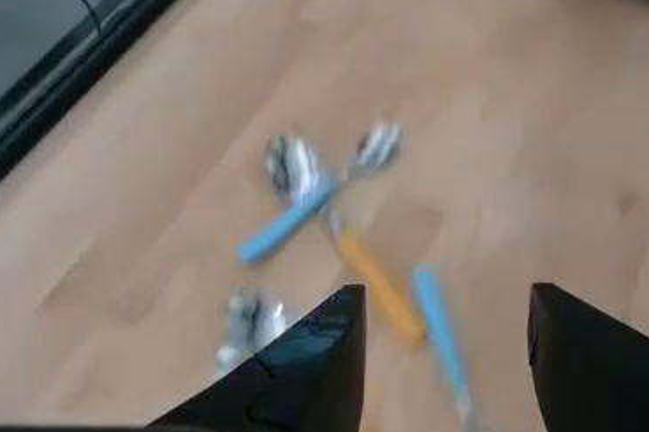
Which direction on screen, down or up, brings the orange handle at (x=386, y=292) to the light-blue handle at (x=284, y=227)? up
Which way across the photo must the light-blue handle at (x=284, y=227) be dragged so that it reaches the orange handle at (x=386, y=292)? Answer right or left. right
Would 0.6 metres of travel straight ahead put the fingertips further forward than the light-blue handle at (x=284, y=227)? Yes
